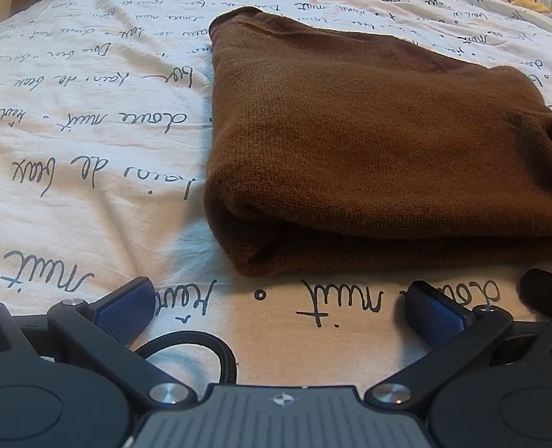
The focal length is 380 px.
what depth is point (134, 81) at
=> 0.27 m.
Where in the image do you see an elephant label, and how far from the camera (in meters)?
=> Can't see any elephant label.
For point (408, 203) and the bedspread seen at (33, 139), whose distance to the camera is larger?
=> The bedspread seen at (33, 139).
